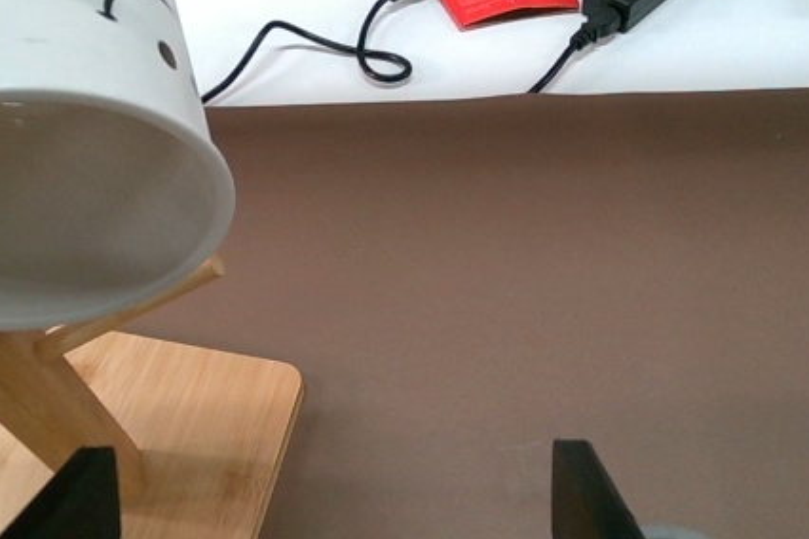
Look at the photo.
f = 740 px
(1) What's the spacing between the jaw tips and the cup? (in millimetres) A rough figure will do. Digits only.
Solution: 121
